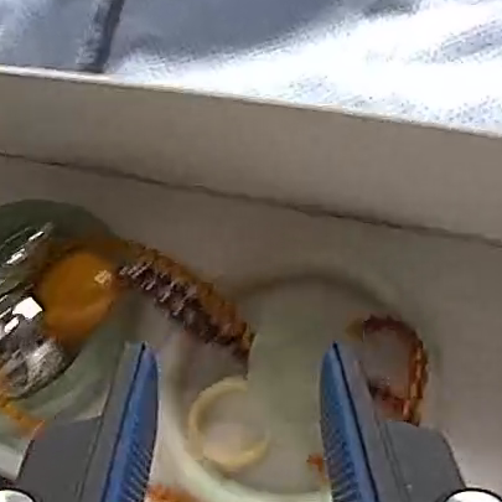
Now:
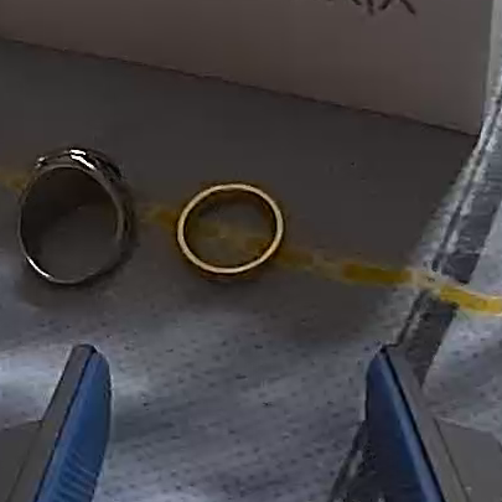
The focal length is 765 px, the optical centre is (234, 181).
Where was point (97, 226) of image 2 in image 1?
out of view
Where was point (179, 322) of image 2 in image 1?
out of view
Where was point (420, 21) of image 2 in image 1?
out of view
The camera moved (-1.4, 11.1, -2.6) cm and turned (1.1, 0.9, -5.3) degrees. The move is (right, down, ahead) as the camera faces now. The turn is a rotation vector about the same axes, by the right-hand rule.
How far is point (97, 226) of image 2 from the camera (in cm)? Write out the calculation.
Same point in image 1: out of view, so can't triangulate
Depth ≈ 16.1 cm
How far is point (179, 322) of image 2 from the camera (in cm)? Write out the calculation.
Same point in image 1: out of view, so can't triangulate
Depth ≈ 14.6 cm
